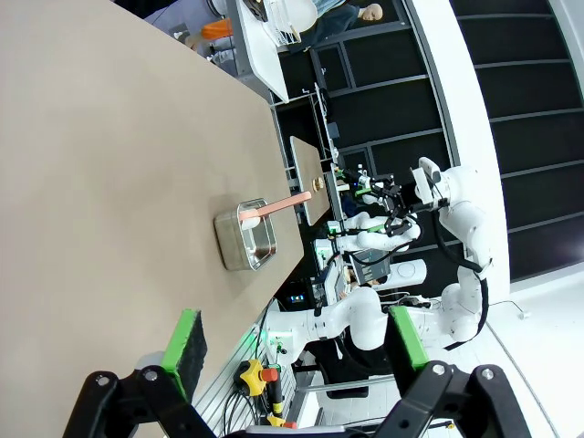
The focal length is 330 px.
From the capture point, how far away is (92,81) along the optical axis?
0.33m

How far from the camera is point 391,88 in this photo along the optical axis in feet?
12.21

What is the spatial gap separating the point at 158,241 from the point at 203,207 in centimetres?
15.0

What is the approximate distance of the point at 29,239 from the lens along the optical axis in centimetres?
22.7

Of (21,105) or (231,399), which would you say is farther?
(231,399)

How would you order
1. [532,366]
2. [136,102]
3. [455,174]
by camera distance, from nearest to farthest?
[136,102]
[455,174]
[532,366]

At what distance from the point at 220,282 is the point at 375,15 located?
3017 millimetres

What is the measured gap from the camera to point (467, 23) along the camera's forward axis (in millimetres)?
3236

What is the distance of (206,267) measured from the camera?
21.00 inches

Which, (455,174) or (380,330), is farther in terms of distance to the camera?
(380,330)

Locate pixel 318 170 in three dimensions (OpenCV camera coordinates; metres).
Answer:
(0.221, -0.446, 2.712)

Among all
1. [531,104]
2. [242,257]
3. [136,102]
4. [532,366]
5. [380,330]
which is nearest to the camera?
[136,102]

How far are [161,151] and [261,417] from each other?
0.81 meters

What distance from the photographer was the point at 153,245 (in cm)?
41.0

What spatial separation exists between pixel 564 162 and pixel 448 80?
1967mm

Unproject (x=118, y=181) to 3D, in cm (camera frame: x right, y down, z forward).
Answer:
(-20.9, -5.2, 36.1)

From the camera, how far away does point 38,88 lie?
246mm

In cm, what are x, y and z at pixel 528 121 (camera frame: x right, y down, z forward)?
(303.0, -130.6, 332.0)

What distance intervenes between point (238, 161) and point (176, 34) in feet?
6.69

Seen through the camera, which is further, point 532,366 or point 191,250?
point 532,366

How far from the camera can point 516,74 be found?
3232mm

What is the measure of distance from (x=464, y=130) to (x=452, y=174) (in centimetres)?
338.3

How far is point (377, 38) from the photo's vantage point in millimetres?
3618
